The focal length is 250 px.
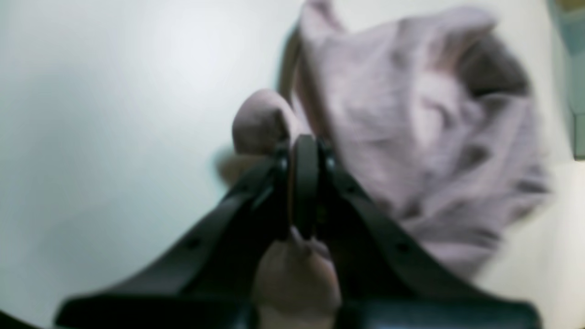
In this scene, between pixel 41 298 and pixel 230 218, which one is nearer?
pixel 230 218

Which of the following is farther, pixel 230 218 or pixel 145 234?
pixel 145 234

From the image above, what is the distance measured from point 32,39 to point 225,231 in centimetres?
12.8

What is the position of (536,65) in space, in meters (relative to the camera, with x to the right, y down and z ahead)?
(0.412, -0.175, 0.419)

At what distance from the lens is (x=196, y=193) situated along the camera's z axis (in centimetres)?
13.7

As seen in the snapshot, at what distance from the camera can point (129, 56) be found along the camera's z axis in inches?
4.99

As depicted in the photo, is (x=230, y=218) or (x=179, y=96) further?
(x=179, y=96)

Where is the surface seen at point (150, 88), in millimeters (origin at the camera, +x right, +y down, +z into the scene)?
(-77, -41, 130)

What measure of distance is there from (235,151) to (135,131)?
51mm

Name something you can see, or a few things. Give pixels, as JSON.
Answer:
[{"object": "t-shirt", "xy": [411, 124]}]

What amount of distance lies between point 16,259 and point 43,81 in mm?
78

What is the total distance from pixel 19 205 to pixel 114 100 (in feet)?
0.196

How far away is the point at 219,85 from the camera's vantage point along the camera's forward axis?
146 millimetres

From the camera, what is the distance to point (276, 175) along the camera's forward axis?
93 mm

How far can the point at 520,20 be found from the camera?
39.9 centimetres

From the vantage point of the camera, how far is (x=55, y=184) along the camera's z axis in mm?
108

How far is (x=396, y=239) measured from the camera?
6.6 cm

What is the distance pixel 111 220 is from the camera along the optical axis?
11.8 cm
